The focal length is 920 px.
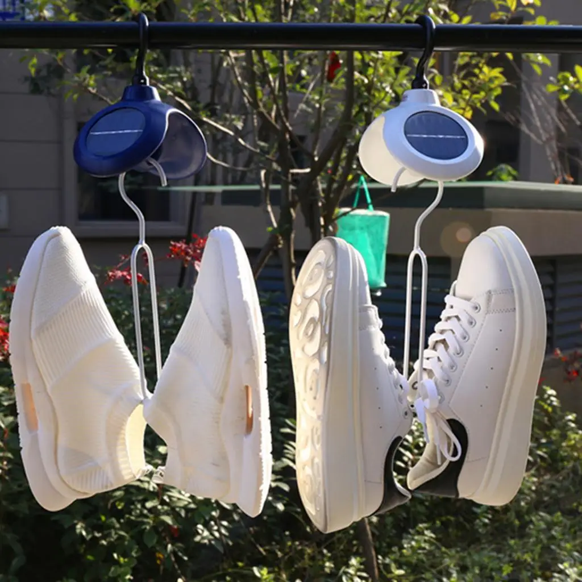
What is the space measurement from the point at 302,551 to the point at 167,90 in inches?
64.7

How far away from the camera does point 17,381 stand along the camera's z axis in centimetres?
113

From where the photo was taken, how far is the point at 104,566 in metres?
2.56

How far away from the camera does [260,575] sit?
2670 mm

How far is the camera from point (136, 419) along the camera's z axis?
1222 millimetres

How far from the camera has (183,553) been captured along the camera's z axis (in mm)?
2773

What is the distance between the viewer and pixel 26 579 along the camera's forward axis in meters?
2.71

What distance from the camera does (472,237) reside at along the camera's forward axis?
13.4 feet

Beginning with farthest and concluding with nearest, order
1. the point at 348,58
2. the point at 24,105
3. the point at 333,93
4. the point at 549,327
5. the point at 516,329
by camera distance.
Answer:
the point at 24,105 → the point at 549,327 → the point at 333,93 → the point at 348,58 → the point at 516,329

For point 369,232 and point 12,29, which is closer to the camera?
point 12,29

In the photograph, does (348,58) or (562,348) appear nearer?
(348,58)

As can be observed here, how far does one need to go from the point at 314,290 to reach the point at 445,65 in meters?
5.95

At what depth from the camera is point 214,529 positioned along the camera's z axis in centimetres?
287

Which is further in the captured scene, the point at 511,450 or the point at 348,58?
the point at 348,58

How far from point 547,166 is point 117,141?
303 inches

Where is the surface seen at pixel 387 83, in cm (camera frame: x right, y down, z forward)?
(31, -67, 298)

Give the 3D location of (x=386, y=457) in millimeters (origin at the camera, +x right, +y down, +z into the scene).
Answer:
(121, 211, 1165)

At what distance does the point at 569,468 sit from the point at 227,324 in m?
2.78

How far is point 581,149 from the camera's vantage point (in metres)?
8.09

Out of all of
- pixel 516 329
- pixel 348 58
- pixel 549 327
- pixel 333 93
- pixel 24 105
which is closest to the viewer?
pixel 516 329

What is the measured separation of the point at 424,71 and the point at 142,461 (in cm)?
65

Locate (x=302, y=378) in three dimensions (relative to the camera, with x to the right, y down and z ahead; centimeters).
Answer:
(2, 11, 120)

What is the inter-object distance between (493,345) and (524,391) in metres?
0.07
